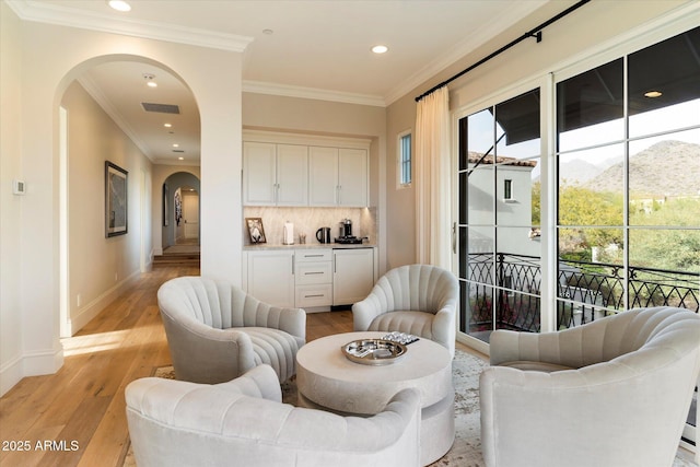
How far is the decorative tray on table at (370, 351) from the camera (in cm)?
223.2
